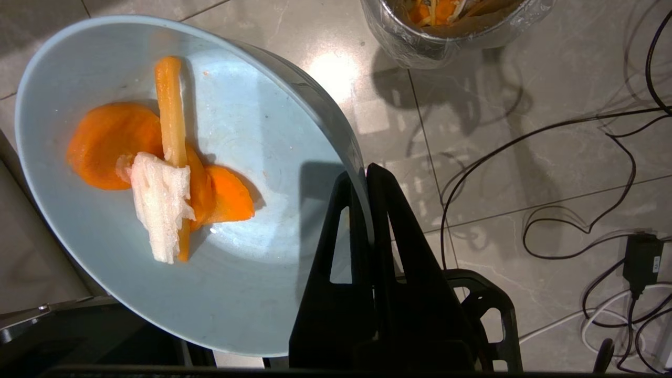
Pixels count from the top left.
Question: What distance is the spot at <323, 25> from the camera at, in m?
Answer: 0.674m

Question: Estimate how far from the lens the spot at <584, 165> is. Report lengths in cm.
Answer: 71.6cm

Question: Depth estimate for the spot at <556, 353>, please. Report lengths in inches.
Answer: 35.1in

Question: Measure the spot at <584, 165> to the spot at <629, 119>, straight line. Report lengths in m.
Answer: 0.116m

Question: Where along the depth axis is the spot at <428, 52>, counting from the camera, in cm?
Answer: 40.2cm

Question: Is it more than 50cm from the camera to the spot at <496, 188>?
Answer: yes

